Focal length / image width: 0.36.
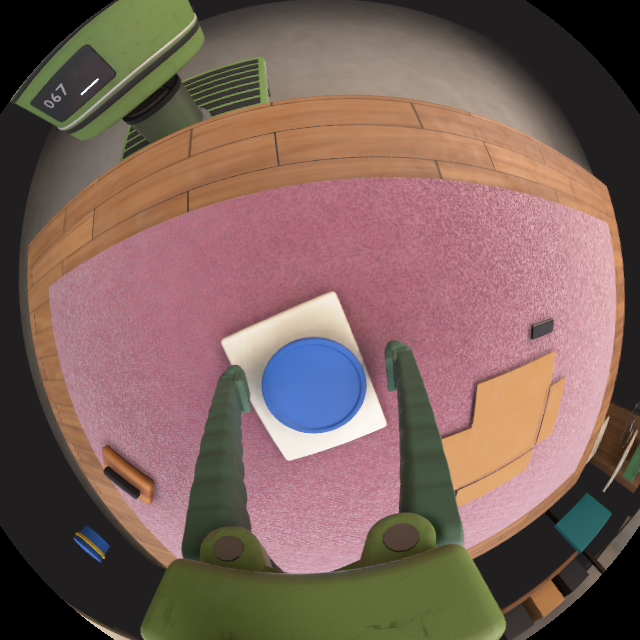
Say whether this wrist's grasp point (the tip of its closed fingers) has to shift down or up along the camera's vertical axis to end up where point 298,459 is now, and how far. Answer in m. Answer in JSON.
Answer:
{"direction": "down", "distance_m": 0.137}

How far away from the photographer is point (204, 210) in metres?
0.23

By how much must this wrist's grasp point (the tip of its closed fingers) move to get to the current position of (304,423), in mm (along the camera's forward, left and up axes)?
(-14, 11, -50)

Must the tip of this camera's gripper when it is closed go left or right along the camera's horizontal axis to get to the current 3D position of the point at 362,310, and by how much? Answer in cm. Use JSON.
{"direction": "right", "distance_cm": 5.2}

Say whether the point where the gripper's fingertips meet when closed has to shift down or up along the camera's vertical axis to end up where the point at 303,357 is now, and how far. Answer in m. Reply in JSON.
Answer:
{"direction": "up", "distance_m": 0.019}

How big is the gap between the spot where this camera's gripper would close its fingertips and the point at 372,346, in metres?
0.07

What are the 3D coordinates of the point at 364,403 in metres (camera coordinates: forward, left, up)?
(0.251, -0.052, -0.097)

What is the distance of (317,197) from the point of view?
0.773ft

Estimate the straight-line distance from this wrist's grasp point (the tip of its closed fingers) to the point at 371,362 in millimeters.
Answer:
71

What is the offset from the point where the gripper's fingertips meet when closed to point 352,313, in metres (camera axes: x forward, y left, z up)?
(0.024, -0.040, 0.060)

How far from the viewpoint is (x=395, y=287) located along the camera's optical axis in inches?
9.82

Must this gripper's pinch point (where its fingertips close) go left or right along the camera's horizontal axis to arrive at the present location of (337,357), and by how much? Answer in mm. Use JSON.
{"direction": "right", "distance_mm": 20}

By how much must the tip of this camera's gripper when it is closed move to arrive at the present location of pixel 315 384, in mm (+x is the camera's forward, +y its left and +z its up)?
(-19, 0, -7)

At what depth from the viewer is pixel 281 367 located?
0.21 metres

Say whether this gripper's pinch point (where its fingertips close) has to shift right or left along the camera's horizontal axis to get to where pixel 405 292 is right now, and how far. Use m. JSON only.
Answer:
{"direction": "right", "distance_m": 0.103}

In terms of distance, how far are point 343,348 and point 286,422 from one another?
94mm

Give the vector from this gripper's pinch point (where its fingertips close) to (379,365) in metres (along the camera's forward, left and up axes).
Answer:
(0.032, -0.074, 0.000)

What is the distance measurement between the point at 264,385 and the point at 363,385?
0.09 m

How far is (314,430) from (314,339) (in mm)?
95

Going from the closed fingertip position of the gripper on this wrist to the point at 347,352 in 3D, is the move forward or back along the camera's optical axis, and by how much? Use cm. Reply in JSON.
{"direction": "back", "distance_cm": 2.3}
